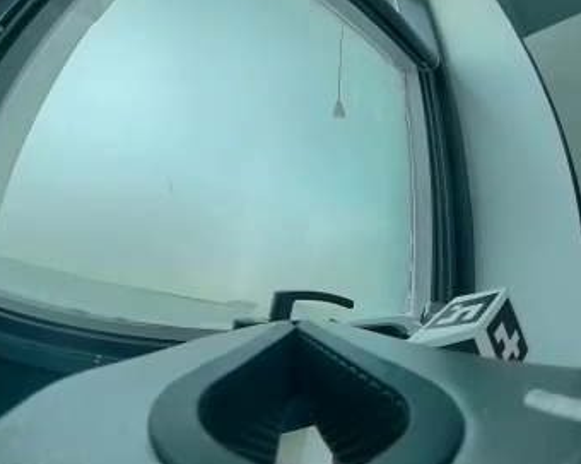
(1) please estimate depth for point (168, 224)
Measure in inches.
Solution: 11.2
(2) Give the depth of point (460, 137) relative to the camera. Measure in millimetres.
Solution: 592
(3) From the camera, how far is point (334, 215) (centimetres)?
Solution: 44.2
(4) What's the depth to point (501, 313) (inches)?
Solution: 6.4
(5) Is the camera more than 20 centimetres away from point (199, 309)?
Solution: Yep
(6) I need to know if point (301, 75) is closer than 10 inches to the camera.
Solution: Nope
